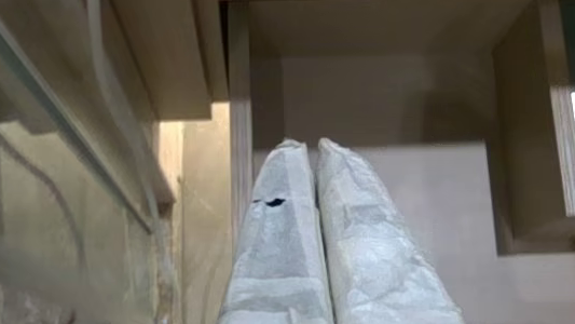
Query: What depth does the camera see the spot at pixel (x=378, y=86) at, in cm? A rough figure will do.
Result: Somewhere near 65 centimeters.
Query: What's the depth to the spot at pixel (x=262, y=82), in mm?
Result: Depth: 649 millimeters.
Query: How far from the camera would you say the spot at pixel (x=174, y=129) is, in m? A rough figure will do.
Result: Estimated at 0.80 meters.
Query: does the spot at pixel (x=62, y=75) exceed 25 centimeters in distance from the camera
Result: Yes
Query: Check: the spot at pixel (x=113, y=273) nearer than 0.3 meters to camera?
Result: No
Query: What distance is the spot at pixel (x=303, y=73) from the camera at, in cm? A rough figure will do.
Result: It's about 65 centimeters away.
